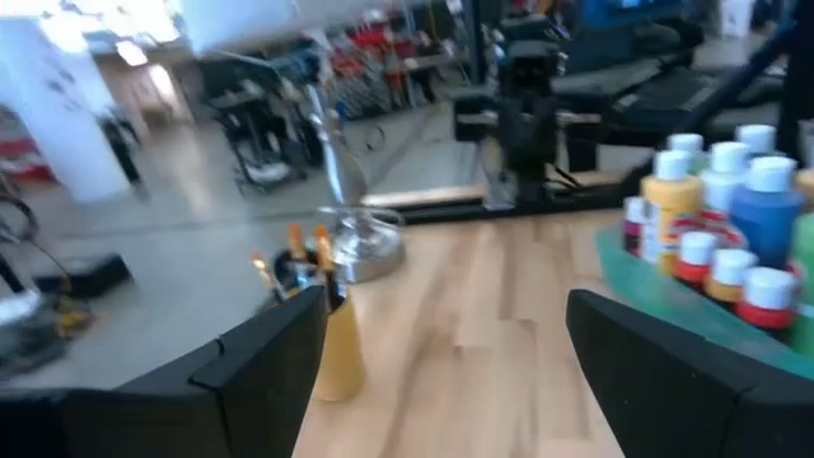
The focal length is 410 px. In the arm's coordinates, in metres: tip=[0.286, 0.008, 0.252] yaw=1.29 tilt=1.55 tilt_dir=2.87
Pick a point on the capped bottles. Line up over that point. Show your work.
Capped bottles: at (767, 222)
Going straight down, the gripper lands: below the image
Offset right in the image ~ 0.274 m
Offset up in the image ~ 0.228 m
Image right, in the arm's axes = (cos(yaw), sin(yaw)) = (cos(1.29), sin(1.29)) = (0.277, 0.961)
Image up, in the arm's axes = (-sin(yaw), cos(yaw)) = (-0.961, 0.277)
Move = offset right * image right + offset up * image up = 0.274 * (0.277, 0.961) + 0.228 * (-0.961, 0.277) = (-0.143, 0.326) m
New position = tip + move = (0.286, 0.008) + (-0.143, 0.326) = (0.143, 0.334) m
Length of the move = sqrt((-0.143)**2 + 0.326**2) = 0.356 m
Lined up before moving (within 0.02 m)? 0.356 >= 0.02, so no
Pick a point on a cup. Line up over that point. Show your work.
Cup: at (333, 350)
Going straight down, the gripper lands: below the image
Offset right in the image ~ -0.113 m
Offset up in the image ~ 0.230 m
Image right, in the arm's axes = (cos(yaw), sin(yaw)) = (cos(1.29), sin(1.29)) = (0.277, 0.961)
Image up, in the arm's axes = (-sin(yaw), cos(yaw)) = (-0.961, 0.277)
Move = offset right * image right + offset up * image up = -0.113 * (0.277, 0.961) + 0.230 * (-0.961, 0.277) = (-0.252, -0.045) m
New position = tip + move = (0.286, 0.008) + (-0.252, -0.045) = (0.034, -0.037) m
Length of the move = sqrt((-0.252)**2 + (-0.045)**2) = 0.256 m
Lined up before moving (within 0.02 m)? 0.256 >= 0.02, so no
